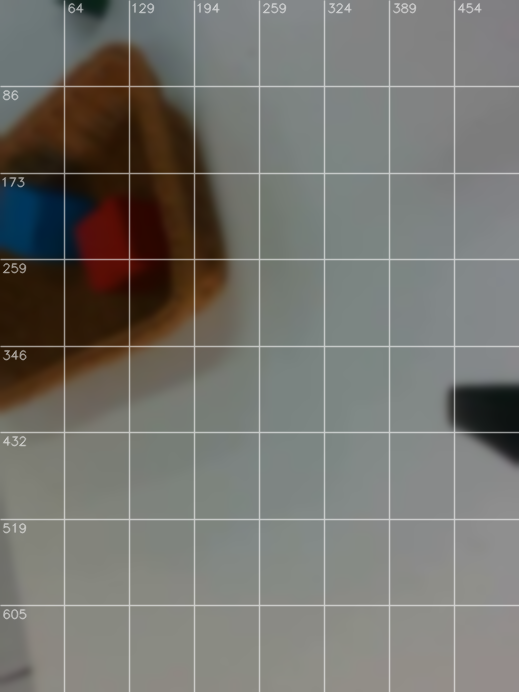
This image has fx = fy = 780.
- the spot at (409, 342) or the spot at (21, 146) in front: the spot at (409, 342)
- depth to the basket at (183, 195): 507 millimeters
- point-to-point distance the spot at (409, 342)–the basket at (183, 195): 174 millimeters
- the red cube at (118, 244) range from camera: 526 millimeters
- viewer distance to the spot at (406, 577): 454 millimeters
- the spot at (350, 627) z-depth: 481 millimeters
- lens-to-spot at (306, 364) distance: 501 millimeters
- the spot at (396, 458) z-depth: 457 millimeters
